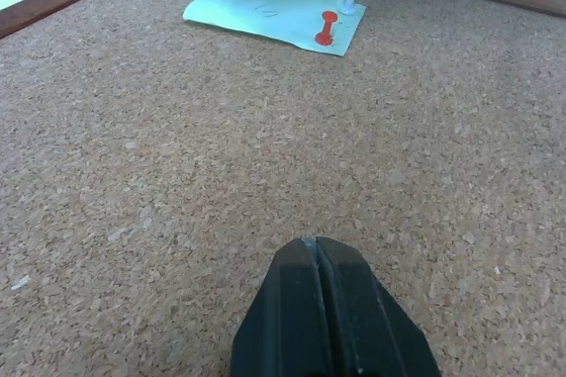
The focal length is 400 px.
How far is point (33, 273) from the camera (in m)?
0.101
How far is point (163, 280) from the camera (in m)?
0.101
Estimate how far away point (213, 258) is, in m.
0.105
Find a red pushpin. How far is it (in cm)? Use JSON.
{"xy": [326, 27], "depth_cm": 16.7}
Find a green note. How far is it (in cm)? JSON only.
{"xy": [259, 9], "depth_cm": 18.7}
